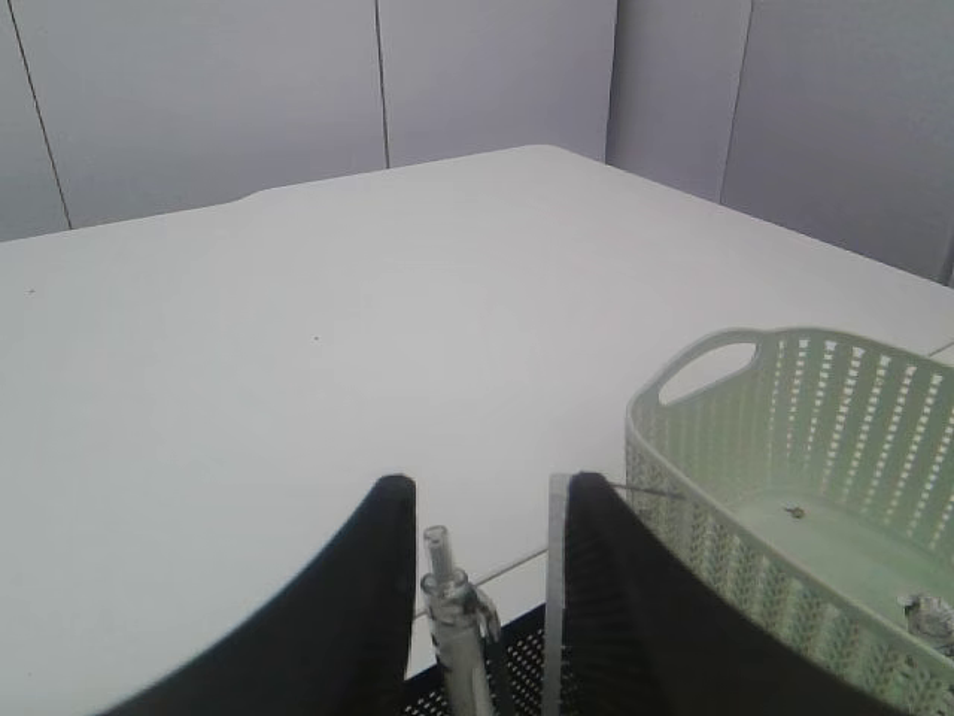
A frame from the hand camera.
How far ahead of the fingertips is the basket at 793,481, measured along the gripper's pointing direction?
About 22.6 centimetres.
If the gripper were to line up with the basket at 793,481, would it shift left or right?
Right.
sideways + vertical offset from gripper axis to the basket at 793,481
15.8 centimetres to the right, 13.4 centimetres down.
